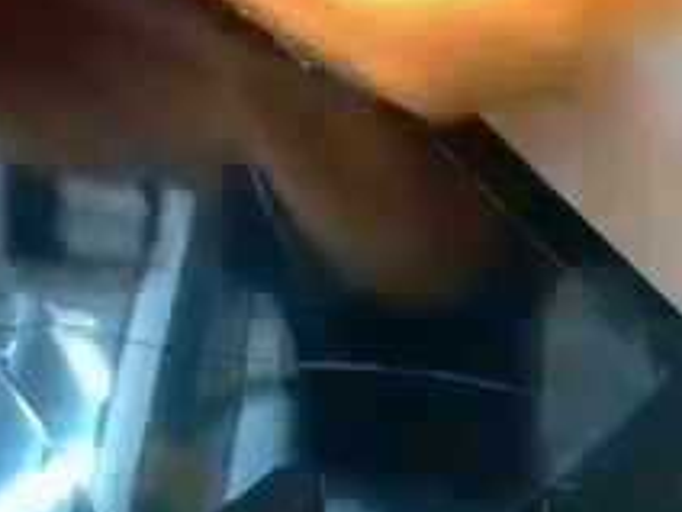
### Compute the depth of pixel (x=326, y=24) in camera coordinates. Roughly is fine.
13 cm, roughly.

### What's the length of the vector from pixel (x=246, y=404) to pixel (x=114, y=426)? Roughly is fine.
It's about 2 cm.

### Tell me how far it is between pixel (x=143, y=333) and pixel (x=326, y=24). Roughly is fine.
That's roughly 5 cm.

